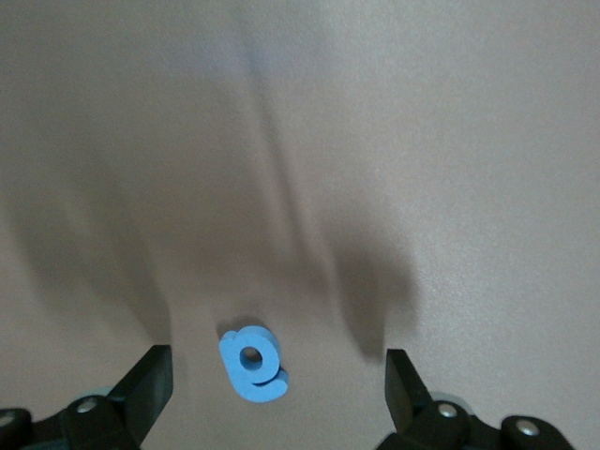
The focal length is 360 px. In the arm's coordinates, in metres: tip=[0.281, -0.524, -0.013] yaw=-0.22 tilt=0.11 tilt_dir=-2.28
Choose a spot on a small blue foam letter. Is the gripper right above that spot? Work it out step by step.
Small blue foam letter: at (261, 382)
Where the gripper would land: (280, 366)
Error right in the image ≈ -0.007 m
Error up in the image ≈ -0.002 m
Image right, in the arm's axes = (cos(yaw), sin(yaw)) = (cos(-0.22), sin(-0.22)) = (0.976, -0.218)
Image up, in the arm's axes = (-sin(yaw), cos(yaw)) = (0.218, 0.976)
Move = error right * image right + error up * image up = -0.007 * (0.976, -0.218) + (-0.002) * (0.218, 0.976) = (-0.007, 0.000) m
Target = tip + move = (0.281, -0.524) + (-0.007, 0.000) = (0.274, -0.524) m
Distance to move = sqrt((-0.007)^2 + 0.000^2) = 0.007 m
Lined up (within 0.02 m)? 0.007 < 0.02, so yes
